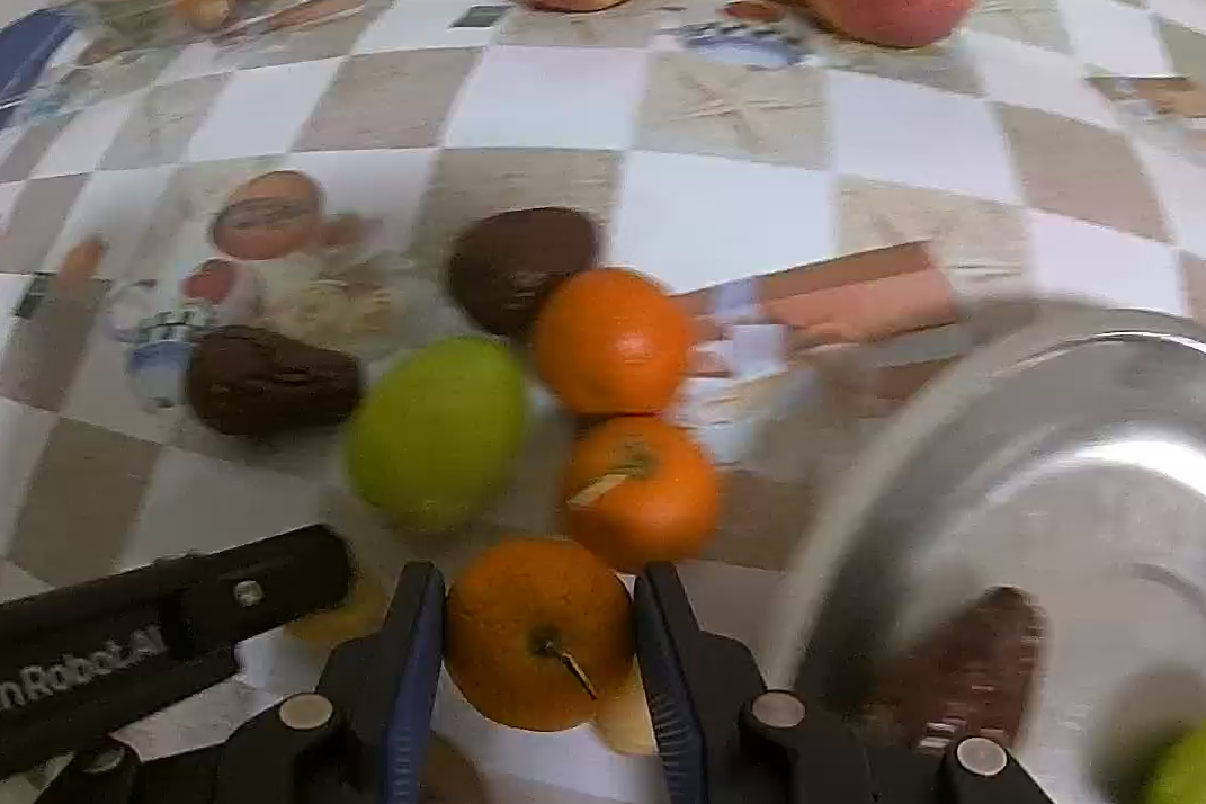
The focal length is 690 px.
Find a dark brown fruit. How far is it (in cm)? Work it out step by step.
Position in the image: (512, 258)
Opposite edges: (465, 312), (566, 208)
Size in pixels = √((566 - 465)² + (312 - 208)²) = 145 px
Real size ≈ 4.1 cm
Distance from the camera = focal length · real size / size in pixels = 690 · 4.1 / 145 = 19.5 cm
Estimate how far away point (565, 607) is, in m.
0.114
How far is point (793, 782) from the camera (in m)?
0.065
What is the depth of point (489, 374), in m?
0.162
